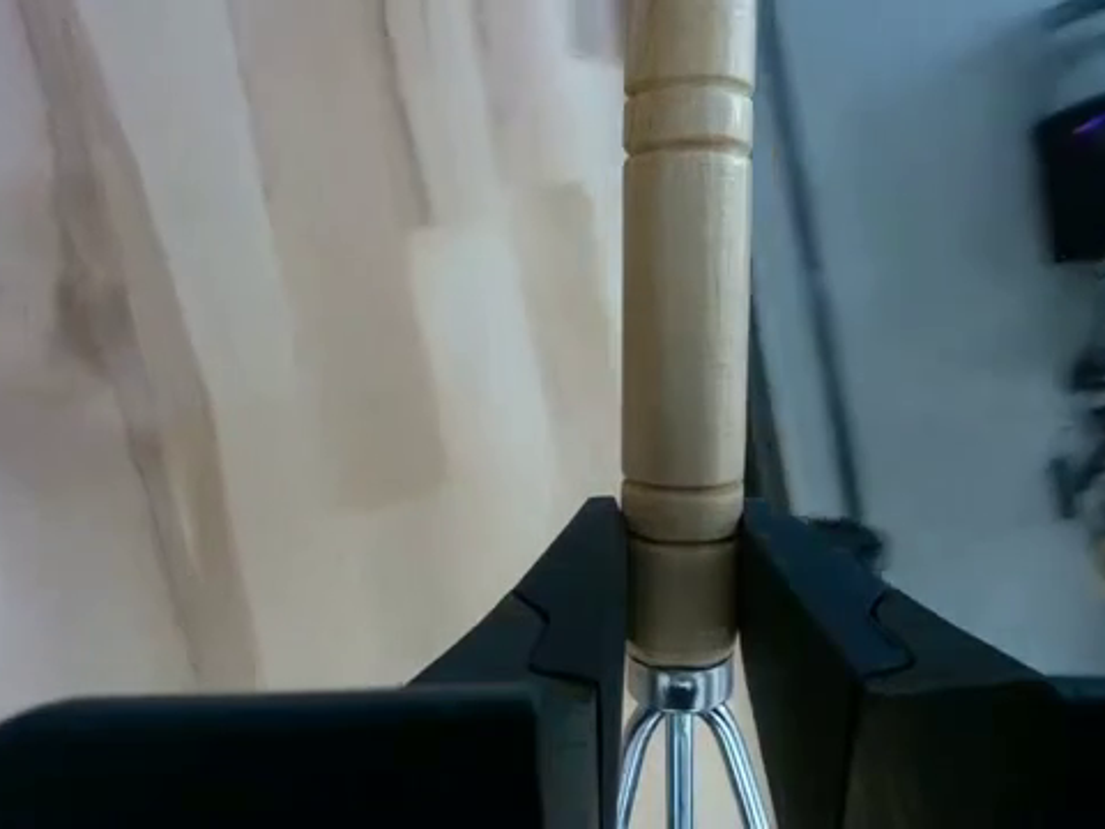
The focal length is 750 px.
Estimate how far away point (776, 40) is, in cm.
168.2
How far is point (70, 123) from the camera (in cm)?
21.6
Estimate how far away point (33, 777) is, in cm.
3.4
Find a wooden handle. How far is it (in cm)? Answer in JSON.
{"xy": [694, 35], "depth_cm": 8.6}
